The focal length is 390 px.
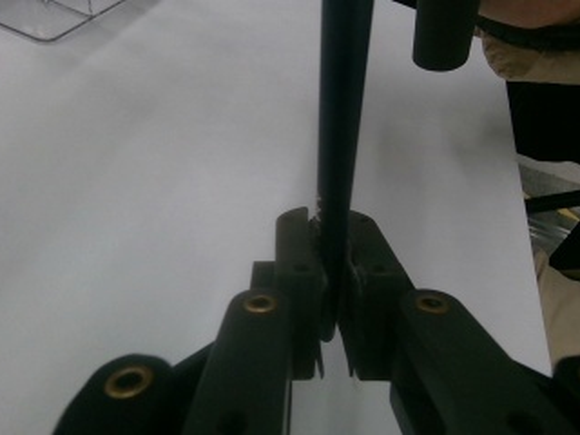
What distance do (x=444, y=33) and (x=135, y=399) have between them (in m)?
0.162

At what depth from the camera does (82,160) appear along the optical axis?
18.6 centimetres

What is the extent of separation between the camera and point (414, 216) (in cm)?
22.3

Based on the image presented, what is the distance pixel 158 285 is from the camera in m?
0.157

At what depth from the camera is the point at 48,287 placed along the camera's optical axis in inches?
5.72

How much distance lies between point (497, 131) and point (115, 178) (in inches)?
11.13

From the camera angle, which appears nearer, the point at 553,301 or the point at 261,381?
the point at 261,381

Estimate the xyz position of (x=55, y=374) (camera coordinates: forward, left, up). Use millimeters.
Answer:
(128, 78, -52)

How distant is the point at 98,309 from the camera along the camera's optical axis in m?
0.145

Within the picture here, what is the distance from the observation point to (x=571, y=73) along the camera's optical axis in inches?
8.23

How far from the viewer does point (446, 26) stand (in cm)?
15.1

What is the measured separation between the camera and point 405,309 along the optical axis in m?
0.068

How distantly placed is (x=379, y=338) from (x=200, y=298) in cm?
9.7

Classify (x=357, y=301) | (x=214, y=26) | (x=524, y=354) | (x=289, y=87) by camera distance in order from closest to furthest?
(x=357, y=301), (x=524, y=354), (x=289, y=87), (x=214, y=26)

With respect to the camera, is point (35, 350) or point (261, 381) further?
point (35, 350)

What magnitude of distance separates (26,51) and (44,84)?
3.2 cm

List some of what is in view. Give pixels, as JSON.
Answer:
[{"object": "pencil", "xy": [343, 136]}]

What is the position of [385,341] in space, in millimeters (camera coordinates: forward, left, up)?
(79, -19, -25)
